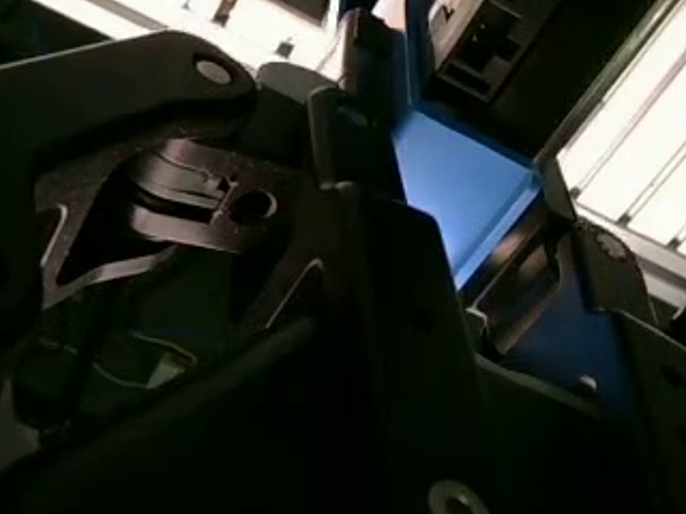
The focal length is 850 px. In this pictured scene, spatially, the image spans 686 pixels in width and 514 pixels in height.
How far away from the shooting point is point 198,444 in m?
0.072

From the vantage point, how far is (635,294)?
118 mm

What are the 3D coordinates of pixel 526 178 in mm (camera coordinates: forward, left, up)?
(132, -29, 12)

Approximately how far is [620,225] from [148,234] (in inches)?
18.76

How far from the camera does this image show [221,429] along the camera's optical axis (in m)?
0.074

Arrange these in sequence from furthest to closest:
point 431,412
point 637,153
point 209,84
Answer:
point 637,153 → point 209,84 → point 431,412

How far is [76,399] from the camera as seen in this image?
5.995 ft

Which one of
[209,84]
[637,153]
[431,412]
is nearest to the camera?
[431,412]

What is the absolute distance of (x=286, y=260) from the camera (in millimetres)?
101

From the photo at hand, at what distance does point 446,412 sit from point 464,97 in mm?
69

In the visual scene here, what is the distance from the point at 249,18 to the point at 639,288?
38.4cm

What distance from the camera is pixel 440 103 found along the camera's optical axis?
0.132 m

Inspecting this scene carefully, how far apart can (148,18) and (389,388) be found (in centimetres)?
43.4

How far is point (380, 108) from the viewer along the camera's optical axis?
0.131m

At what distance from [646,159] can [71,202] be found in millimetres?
471

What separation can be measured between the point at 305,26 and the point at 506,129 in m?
0.354

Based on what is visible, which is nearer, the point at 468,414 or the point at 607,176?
the point at 468,414

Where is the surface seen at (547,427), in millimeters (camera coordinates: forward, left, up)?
(88, -21, -17)

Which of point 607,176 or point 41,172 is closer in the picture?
point 41,172

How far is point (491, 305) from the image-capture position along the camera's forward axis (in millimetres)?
135

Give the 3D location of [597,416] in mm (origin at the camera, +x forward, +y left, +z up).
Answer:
(94, -28, -17)

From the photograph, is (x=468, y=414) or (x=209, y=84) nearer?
(x=468, y=414)

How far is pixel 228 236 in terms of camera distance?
0.367 feet
